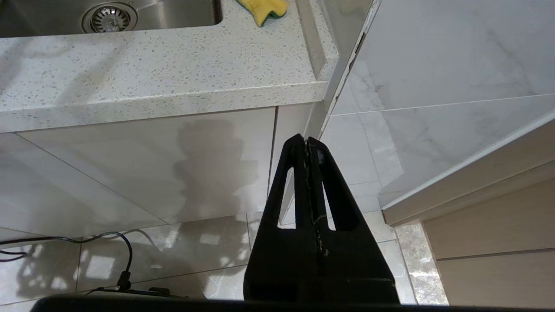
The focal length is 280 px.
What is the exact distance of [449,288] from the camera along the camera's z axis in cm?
102.7

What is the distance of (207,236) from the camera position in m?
1.006

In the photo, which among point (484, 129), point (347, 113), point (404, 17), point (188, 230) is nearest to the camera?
point (404, 17)

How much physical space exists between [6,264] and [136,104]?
104.2cm

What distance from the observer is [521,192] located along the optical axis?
2.243 feet

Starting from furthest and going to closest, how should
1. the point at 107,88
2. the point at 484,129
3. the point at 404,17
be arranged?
1. the point at 484,129
2. the point at 107,88
3. the point at 404,17

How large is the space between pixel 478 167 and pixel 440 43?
46.9cm

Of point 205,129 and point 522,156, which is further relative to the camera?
point 522,156

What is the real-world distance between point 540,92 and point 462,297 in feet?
2.860

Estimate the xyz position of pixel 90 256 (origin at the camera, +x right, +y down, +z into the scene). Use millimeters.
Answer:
(-643, 330, 939)

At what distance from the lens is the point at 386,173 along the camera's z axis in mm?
665

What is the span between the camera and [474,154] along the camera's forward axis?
607mm

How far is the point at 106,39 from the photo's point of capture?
1.067 ft

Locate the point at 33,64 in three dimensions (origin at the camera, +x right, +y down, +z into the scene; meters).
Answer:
(-0.274, -0.107, 0.305)

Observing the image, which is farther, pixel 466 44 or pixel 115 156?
pixel 115 156

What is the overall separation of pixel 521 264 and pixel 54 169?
1108 millimetres

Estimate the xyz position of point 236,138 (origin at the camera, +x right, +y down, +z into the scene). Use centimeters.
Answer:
(-6.9, -3.4, 44.6)

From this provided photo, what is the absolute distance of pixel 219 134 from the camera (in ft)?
1.392

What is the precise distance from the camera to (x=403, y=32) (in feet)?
0.820

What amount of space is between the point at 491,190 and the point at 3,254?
146.1 cm

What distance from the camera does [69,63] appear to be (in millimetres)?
309

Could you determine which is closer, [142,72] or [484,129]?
[142,72]

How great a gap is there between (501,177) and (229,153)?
575 mm
